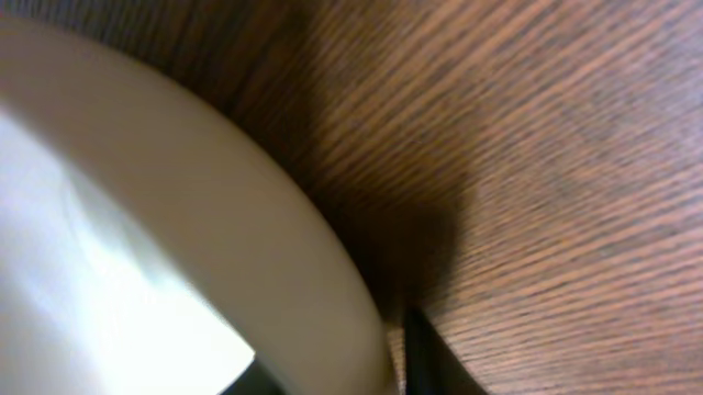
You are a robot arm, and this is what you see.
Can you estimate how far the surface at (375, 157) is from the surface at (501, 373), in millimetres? 68 millimetres
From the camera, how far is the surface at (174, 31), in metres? 0.083 metres
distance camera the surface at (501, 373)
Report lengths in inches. 3.7 inches
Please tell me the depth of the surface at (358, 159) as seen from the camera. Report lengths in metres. 0.080 metres
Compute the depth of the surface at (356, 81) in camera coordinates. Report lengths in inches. 2.8 inches
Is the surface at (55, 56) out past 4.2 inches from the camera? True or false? false
